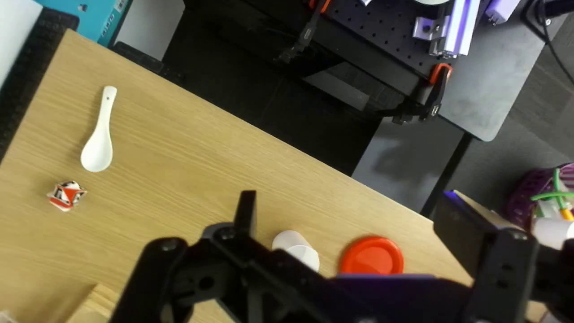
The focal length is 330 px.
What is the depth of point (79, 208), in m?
0.549
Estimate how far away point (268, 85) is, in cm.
130.9
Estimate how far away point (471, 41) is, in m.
0.622
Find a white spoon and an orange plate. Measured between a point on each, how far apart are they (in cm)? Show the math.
White spoon: pixel (98, 150), depth ≈ 52.7 cm
Orange plate: pixel (373, 256), depth ≈ 67.1 cm
Offset in the image plane ≈ 52.2 cm
Depth offset = 67.1 − 52.7 = 14.4 cm
Straight-line distance = √(offset in the image plane² + depth offset²) = √(52.2² + 14.4²) = 54.1 cm
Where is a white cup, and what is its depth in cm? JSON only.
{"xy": [289, 241], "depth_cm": 57.7}
